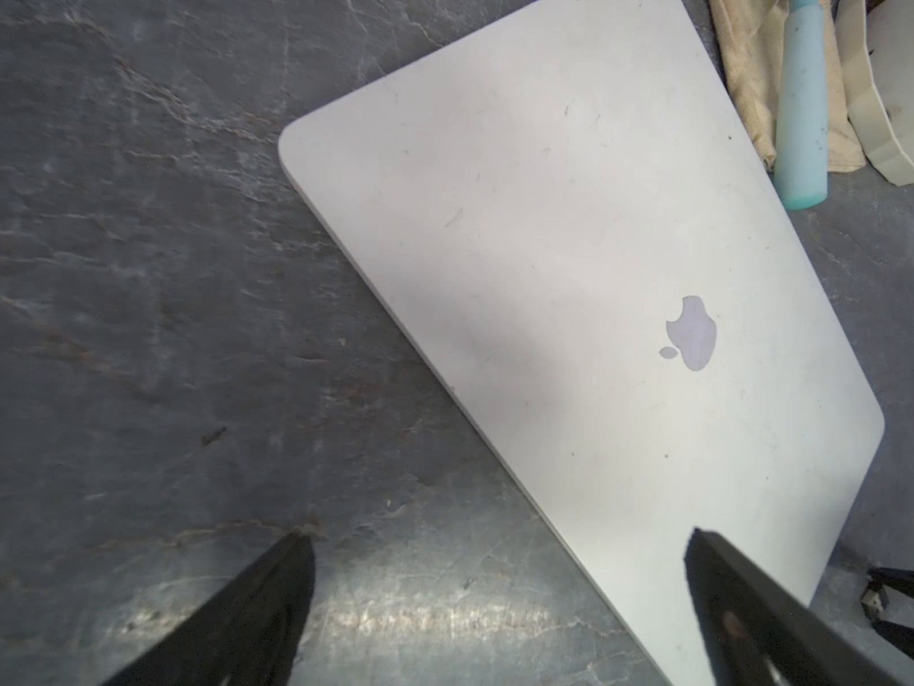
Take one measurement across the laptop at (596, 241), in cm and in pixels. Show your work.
True span ≈ 30.6 cm
Edges: (450, 44), (829, 554)
Apparent span = √((829 − 450)² + (554 − 44)²) = 635 px
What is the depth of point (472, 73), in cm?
14.7
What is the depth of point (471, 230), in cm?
14.3
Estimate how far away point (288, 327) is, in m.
0.124
